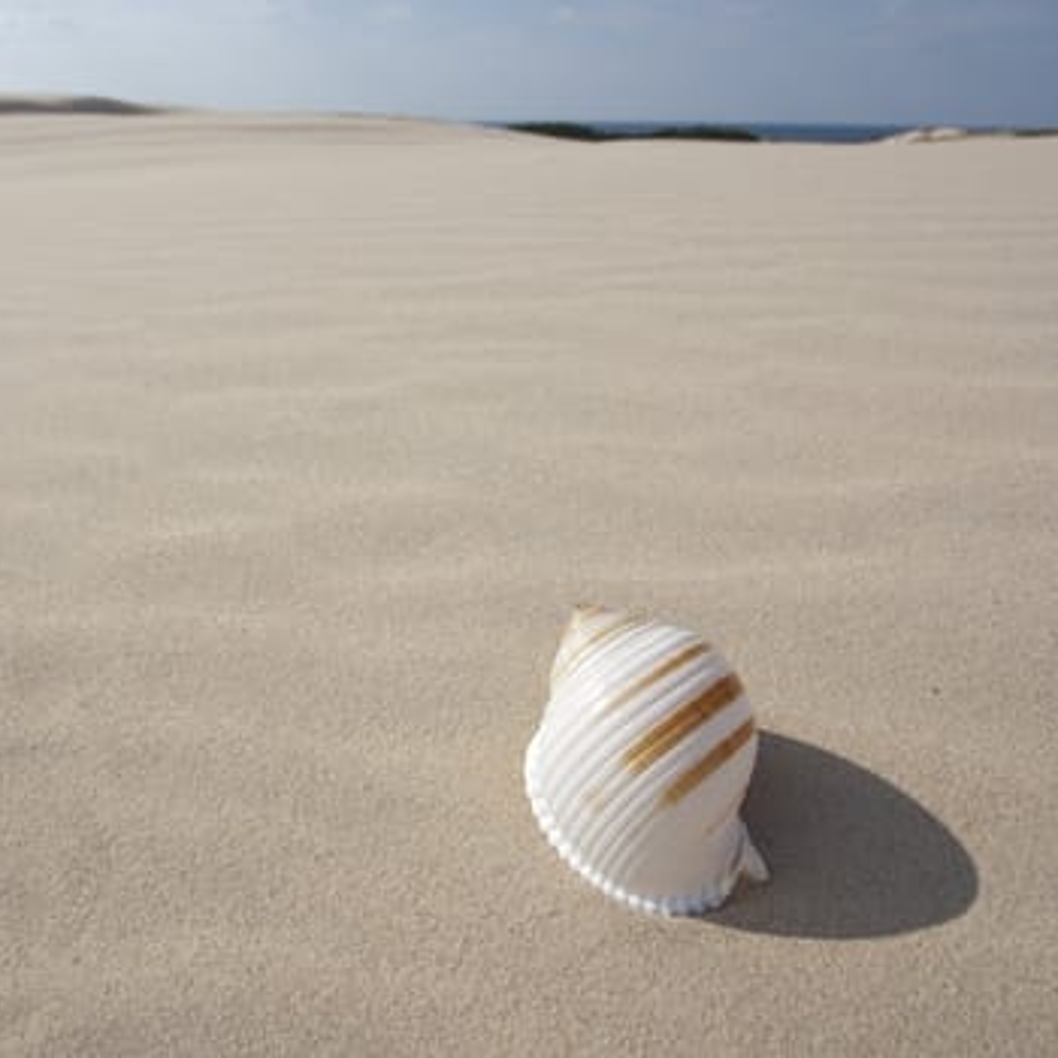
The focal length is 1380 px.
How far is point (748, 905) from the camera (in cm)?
35.6
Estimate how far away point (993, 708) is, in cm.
41.3
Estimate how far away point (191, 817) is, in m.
0.397
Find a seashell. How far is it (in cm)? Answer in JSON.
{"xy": [645, 763], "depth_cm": 34.5}
